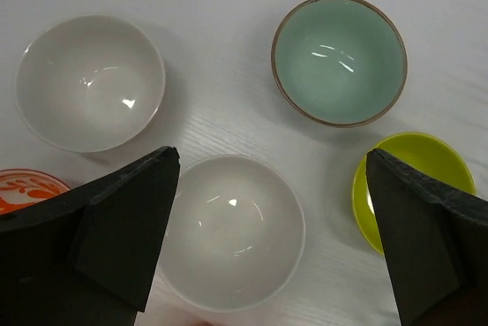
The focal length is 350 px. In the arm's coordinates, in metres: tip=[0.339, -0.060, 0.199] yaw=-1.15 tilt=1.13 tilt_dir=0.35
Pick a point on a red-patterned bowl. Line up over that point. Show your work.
Red-patterned bowl: pixel (26, 189)
Where the gripper would land: (252, 179)
Gap right in the image ≈ -0.185 m
Gap up in the image ≈ -0.009 m
Image right, in the arm's axes = (cos(yaw), sin(yaw)) = (cos(-1.15), sin(-1.15)) = (0.408, -0.913)
Image up, in the arm's axes = (-sin(yaw), cos(yaw)) = (0.913, 0.408)
Move = gap right × image right + gap up × image up = -0.185 × (0.408, -0.913) + (-0.009) × (0.913, 0.408) = (-0.084, 0.165) m
Goal = tip + move = (0.339, -0.060) + (-0.084, 0.165) = (0.255, 0.105) m
Distance to move = √((-0.084)² + 0.165²) = 0.185 m
Lined up before moving (within 0.02 m)? 0.185 ≥ 0.02, so no
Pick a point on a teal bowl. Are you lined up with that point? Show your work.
Teal bowl: pixel (340, 61)
Where the gripper would land: (252, 179)
Gap right in the image ≈ 0.084 m
Gap up in the image ≈ 0.115 m
Image right, in the arm's axes = (cos(yaw), sin(yaw)) = (cos(-1.15), sin(-1.15)) = (0.408, -0.913)
Image up, in the arm's axes = (-sin(yaw), cos(yaw)) = (0.913, 0.408)
Move = gap right × image right + gap up × image up = 0.084 × (0.408, -0.913) + 0.115 × (0.913, 0.408) = (0.139, -0.030) m
Goal = tip + move = (0.339, -0.060) + (0.139, -0.030) = (0.478, -0.090) m
Distance to move = √(0.139² + (-0.030)²) = 0.142 m
Lined up (within 0.02 m)? 0.142 ≥ 0.02, so no
